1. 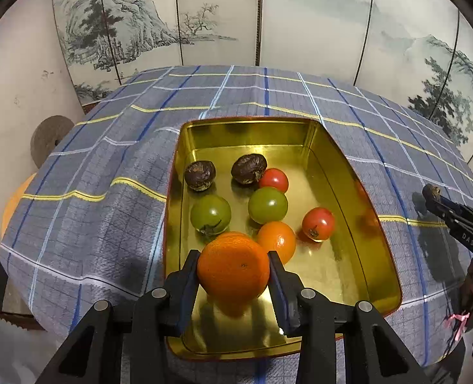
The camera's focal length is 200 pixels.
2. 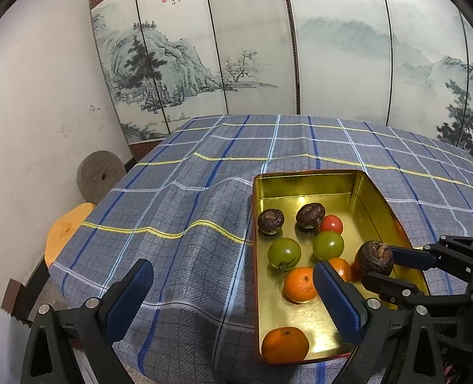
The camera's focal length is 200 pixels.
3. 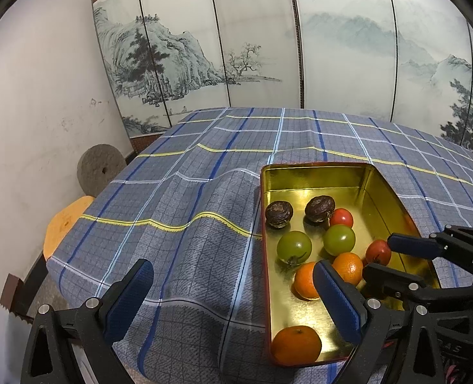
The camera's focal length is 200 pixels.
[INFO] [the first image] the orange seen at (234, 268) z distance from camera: 9.3 centimetres
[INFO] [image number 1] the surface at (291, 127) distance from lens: 24.6 centimetres
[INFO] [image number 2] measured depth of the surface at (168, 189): 34.3 centimetres
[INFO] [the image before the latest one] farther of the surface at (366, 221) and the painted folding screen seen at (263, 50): the painted folding screen seen at (263, 50)
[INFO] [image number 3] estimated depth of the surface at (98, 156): 127.4 centimetres
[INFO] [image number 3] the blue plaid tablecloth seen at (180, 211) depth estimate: 28.8 centimetres
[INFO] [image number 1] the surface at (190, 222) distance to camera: 19.2 centimetres
